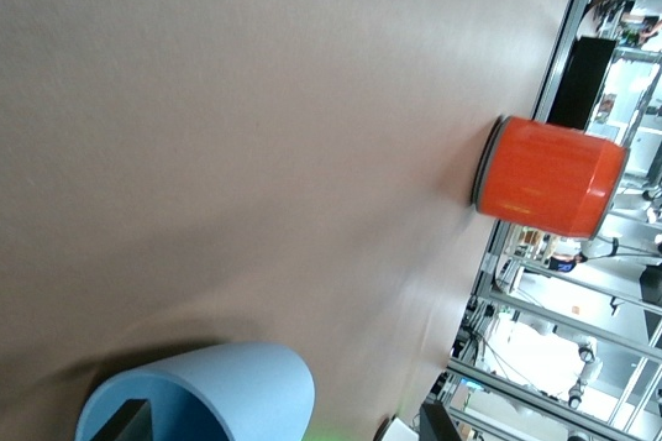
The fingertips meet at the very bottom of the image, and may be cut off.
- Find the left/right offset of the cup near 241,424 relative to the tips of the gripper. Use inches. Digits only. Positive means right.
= -0.7
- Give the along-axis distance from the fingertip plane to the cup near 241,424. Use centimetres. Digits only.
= 1.7
